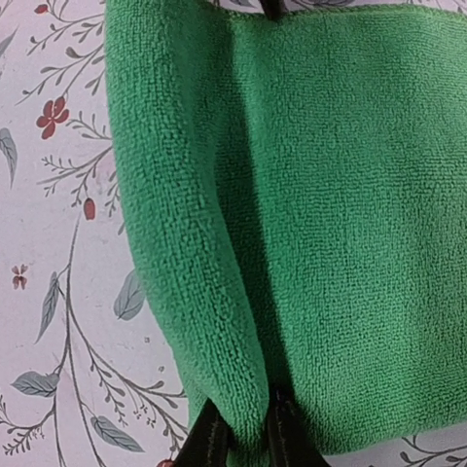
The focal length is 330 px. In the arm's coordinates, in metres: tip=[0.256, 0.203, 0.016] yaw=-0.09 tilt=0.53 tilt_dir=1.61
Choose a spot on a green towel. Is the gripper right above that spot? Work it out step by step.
Green towel: pixel (336, 172)
Where the gripper would land: (248, 400)
Error right in the image ≈ 0.027 m
Error up in the image ≈ 0.069 m
Image right, in the arm's axes = (cos(yaw), sin(yaw)) = (cos(-0.09), sin(-0.09)) = (0.996, -0.090)
Image up, in the arm's axes = (-sin(yaw), cos(yaw)) = (0.090, 0.996)
Move = error right × image right + error up × image up = 0.027 × (0.996, -0.090) + 0.069 × (0.090, 0.996) = (0.033, 0.066) m
Target = tip + move = (0.256, 0.203) + (0.033, 0.066) = (0.289, 0.269) m
Distance to move = √(0.033² + 0.066²) = 0.074 m
Lined up (within 0.02 m)? 0.074 ≥ 0.02, so no
